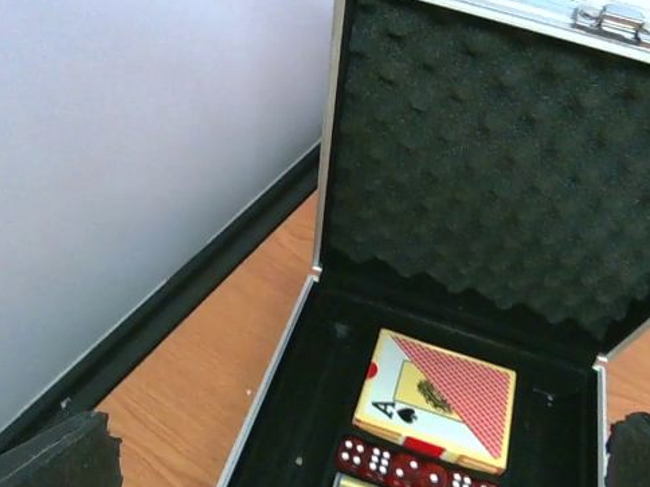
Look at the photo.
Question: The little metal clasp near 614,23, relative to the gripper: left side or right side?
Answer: right

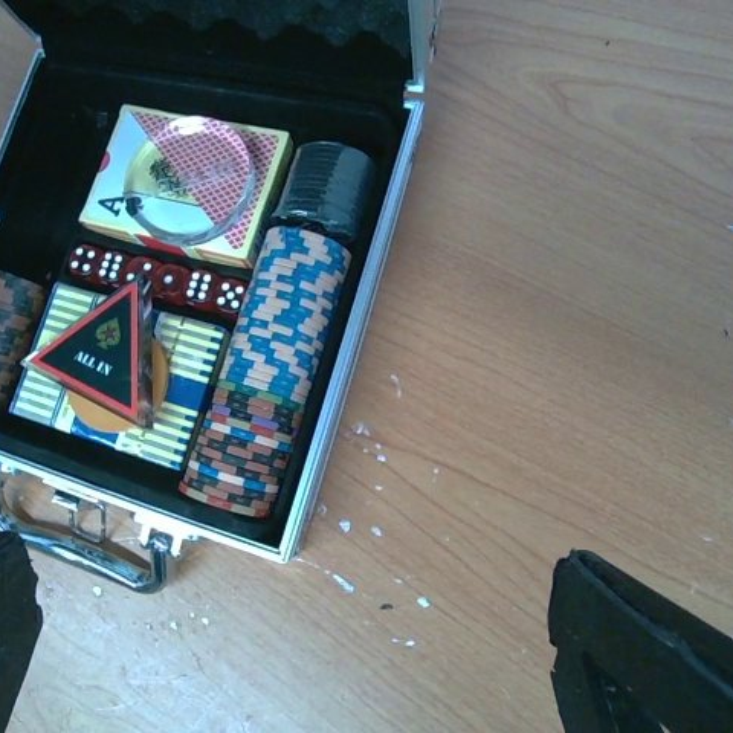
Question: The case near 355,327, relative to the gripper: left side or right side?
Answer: right

